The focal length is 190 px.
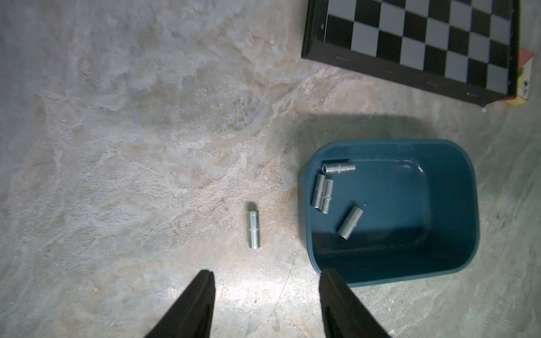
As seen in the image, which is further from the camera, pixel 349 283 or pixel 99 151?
pixel 99 151

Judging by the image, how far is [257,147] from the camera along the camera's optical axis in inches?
11.00

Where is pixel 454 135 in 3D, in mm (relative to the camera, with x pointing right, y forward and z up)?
(331, 335, 60)

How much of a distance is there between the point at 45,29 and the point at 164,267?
0.326 meters

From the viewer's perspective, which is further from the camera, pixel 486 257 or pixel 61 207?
pixel 486 257

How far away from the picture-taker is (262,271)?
0.271m

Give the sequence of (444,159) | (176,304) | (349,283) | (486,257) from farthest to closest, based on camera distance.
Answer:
(486,257), (444,159), (349,283), (176,304)

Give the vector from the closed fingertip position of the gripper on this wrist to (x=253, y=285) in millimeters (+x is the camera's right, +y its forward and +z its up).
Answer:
(-19, 173, -100)

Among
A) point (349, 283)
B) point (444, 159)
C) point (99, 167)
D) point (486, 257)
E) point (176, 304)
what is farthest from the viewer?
point (486, 257)

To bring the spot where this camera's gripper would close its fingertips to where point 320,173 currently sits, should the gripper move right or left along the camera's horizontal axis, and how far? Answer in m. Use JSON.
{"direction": "right", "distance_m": 0.081}

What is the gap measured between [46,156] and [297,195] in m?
0.328

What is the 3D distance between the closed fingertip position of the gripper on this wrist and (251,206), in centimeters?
18.0

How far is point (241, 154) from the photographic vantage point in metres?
0.275

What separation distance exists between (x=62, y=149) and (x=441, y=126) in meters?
0.573

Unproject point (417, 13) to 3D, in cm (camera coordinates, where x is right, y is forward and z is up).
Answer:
(22.7, 28.7, 22.5)

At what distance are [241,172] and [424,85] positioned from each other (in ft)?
1.084

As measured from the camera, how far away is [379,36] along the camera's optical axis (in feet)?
0.903

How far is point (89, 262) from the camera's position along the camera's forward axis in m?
0.238

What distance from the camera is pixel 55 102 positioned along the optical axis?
241 millimetres

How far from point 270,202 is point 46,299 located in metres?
0.295

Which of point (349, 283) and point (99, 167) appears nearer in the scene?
point (349, 283)

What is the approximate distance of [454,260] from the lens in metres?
0.258

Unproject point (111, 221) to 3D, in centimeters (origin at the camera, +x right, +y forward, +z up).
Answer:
(-20.1, 24.4, -5.9)

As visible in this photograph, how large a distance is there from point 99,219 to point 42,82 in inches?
6.98

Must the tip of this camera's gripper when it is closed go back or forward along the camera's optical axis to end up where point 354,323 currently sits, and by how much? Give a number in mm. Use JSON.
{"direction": "back", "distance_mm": 33}

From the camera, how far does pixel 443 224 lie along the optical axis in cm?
29.3

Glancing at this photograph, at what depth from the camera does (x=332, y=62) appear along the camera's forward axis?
297 millimetres
